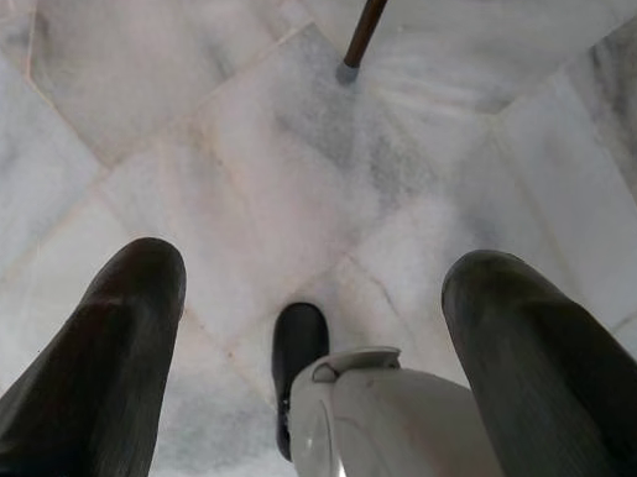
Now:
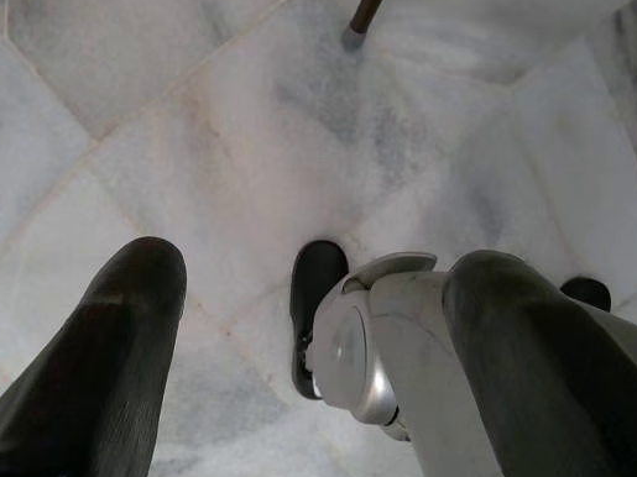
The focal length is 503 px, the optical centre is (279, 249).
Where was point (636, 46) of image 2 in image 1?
[613, 77]
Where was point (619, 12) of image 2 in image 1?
[594, 47]
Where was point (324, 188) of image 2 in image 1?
[323, 211]
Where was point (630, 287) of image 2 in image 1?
[629, 305]
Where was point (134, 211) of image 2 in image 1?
[140, 235]
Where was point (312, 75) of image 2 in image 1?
[309, 107]
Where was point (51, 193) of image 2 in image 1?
[62, 218]
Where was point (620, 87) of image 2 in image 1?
[601, 114]
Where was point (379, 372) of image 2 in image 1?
moved
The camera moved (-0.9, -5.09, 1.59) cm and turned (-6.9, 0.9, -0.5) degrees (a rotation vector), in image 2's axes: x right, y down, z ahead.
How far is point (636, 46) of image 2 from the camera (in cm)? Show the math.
Match in image 1: (613, 77)
Lens distortion: small
Without the rotation = (613, 77) rotated by (6.9, -0.9, 0.5) degrees = (620, 11)
Disparity in y = 11 − 46 = -35 px
Pixels from centre = 11 − 249 = -238 px
Depth = (focal length × move down − pixels from centre × move ahead) / disparity = (503 × (-5.09) − (-238) × 1.59) / (-35) = (-2560.27 − (-378.42)) / (-35) = -2181.85 / (-35) = 62.3 cm
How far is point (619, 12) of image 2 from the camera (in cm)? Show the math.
Match in image 1: (594, 47)
Lens distortion: small
Without the rotation = (594, 47) rotated by (6.9, -0.9, 0.5) degrees = (603, -22)
Disparity in y = -22 − 12 = -34 px
Pixels from centre = -22 − 249 = -271 px
Depth = (focal length × move down − pixels from centre × move ahead) / disparity = (503 × (-5.09) − (-271) × 1.59) / (-34) = (-2560.27 − (-430.89)) / (-34) = -2129.38 / (-34) = 62.6 cm
